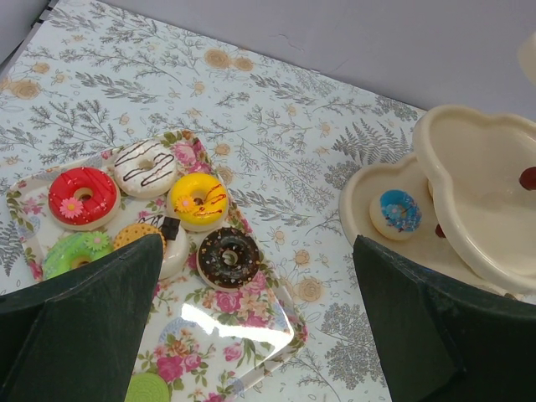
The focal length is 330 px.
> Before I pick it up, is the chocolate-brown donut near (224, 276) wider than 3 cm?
yes
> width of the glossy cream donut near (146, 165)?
6.9 cm
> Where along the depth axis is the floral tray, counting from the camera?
33.3 cm
